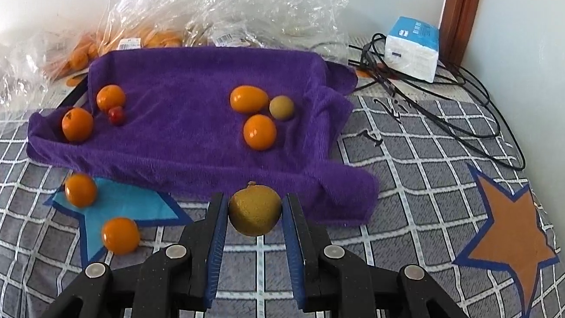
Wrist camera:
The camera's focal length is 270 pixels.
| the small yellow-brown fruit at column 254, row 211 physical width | 1 inch |
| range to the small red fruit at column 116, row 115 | 11 inches |
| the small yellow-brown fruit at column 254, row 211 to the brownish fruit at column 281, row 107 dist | 7 inches |
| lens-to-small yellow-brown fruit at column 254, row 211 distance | 4 inches |
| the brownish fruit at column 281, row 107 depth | 11 inches |
